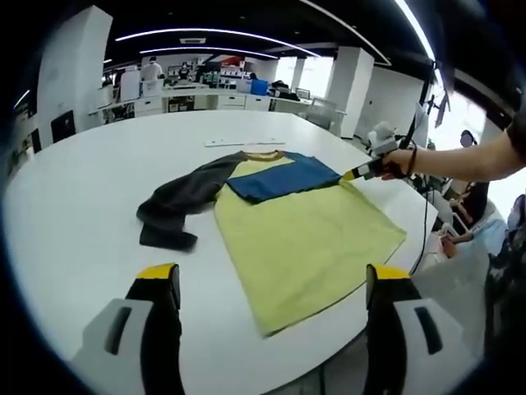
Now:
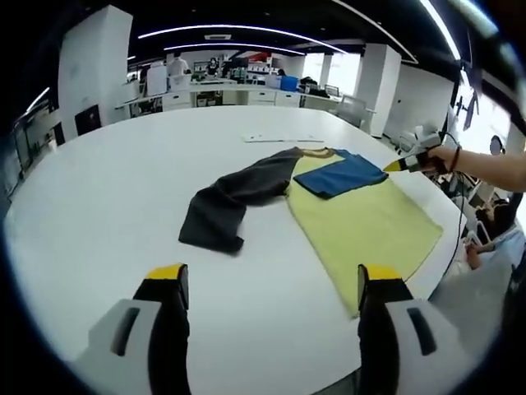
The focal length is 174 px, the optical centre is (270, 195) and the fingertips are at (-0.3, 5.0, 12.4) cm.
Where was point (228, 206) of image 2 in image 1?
[168, 214]
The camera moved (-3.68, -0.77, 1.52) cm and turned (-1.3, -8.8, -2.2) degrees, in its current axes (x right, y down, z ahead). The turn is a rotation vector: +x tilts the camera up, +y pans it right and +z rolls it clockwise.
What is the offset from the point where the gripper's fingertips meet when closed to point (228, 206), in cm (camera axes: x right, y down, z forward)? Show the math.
Same point in image 1: (168, 214)
Lens distortion: too large to triangulate
Depth by eye ≈ 27.4 cm
Right of the camera ≈ -6.7 cm
Down from the camera ≈ 1.9 cm
Offset = (right, down, depth) - fingertips = (-6.7, 1.9, 27.4) - (-0.3, 5.0, 12.4) = (-6.4, -3.1, 15.0) cm
If I closed now, would that point be between the fingertips? no
